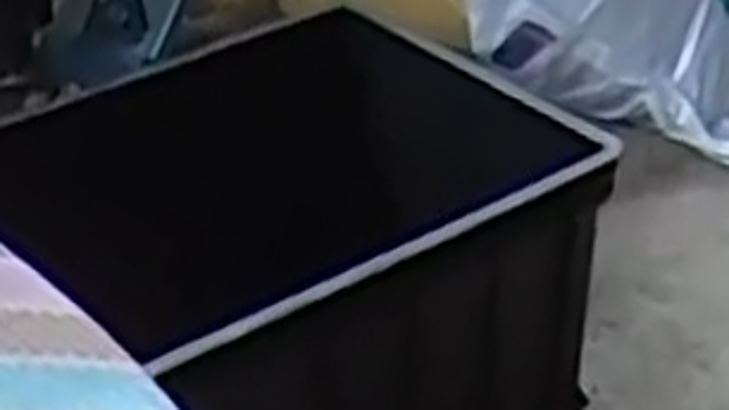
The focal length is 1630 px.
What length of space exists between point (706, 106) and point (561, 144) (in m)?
0.548

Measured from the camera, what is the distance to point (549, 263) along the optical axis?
1576 millimetres

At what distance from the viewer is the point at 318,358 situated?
1522 mm

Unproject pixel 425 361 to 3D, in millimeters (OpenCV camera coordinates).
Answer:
(58, 150, 1585)

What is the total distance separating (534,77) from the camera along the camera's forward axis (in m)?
2.160

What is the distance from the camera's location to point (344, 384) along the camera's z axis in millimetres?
1558

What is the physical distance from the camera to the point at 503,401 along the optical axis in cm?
169.2

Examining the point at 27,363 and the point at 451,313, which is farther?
the point at 451,313

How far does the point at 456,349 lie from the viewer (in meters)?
1.597

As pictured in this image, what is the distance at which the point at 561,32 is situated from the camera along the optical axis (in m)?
2.107

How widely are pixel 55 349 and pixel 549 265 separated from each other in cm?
111.9

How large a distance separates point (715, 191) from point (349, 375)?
748 mm

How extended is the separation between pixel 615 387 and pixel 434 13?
99.9 cm

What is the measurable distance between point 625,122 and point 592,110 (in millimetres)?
49

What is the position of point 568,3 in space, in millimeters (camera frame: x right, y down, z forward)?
(258, -256, 2078)

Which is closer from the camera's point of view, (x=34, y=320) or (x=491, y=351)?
(x=34, y=320)

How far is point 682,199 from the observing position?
207.2cm

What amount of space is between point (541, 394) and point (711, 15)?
651 mm

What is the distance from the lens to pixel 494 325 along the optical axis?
1.596 m

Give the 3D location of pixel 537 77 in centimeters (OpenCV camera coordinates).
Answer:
(22.7, -16.8, 215.3)

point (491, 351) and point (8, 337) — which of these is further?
point (491, 351)
